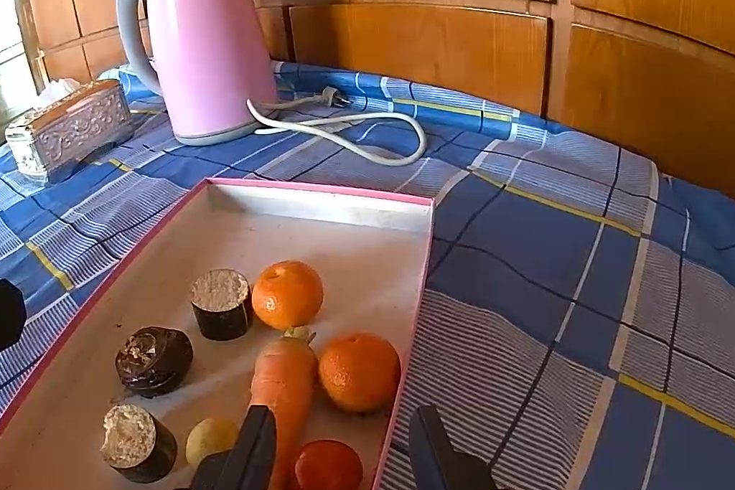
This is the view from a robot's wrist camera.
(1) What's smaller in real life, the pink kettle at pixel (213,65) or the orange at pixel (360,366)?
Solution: orange
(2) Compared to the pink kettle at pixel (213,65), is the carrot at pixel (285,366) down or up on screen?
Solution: down
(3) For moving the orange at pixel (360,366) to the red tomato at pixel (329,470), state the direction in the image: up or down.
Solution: down
